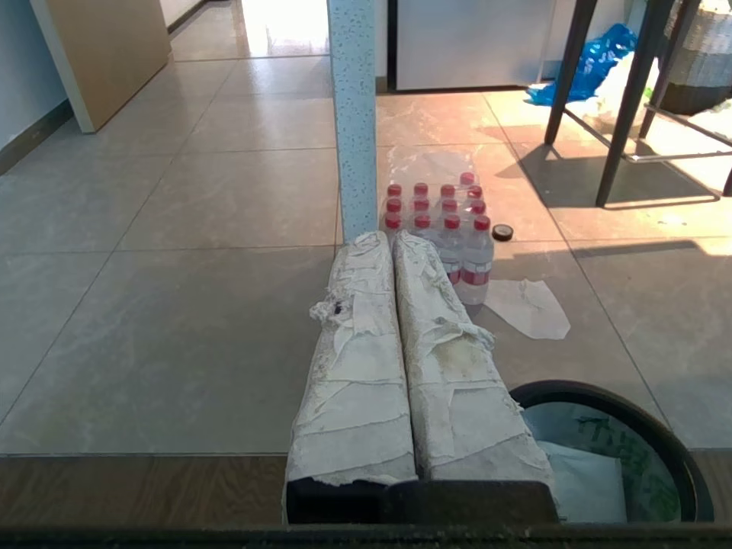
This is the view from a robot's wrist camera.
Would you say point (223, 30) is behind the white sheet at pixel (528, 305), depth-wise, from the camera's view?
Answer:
Yes
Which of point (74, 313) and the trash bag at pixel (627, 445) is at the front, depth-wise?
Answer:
trash bag at pixel (627, 445)
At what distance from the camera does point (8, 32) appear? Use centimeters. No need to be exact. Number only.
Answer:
175
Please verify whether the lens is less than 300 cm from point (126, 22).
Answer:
Yes
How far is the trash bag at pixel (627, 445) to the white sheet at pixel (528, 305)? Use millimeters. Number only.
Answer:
596
